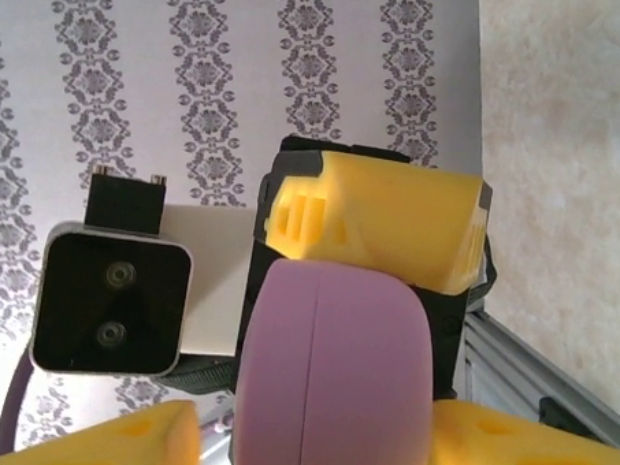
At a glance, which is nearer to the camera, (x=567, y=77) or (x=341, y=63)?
(x=567, y=77)

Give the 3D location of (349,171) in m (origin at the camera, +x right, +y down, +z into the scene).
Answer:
(0.008, -0.012, 0.109)

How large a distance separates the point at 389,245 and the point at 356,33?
646mm

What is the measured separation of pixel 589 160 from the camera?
1.534ft

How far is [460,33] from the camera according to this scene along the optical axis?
0.709m

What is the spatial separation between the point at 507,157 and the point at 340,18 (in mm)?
277

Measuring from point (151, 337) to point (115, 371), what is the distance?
0.55 inches

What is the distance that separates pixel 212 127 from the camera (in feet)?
2.278

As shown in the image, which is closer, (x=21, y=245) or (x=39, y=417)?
(x=21, y=245)

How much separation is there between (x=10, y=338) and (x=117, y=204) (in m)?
0.661

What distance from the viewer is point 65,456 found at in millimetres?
72

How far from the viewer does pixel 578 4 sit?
0.458 meters

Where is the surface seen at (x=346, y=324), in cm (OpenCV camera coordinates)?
(0.6, 1.4, 8.5)

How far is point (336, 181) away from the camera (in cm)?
11.0

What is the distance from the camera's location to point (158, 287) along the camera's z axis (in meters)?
0.161

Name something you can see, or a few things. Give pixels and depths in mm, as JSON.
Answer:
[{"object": "charging case", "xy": [333, 409], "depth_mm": 79}]

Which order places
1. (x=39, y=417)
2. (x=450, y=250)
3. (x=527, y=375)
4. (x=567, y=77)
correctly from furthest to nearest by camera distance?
(x=39, y=417) > (x=527, y=375) > (x=567, y=77) > (x=450, y=250)

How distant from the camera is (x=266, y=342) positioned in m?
0.082
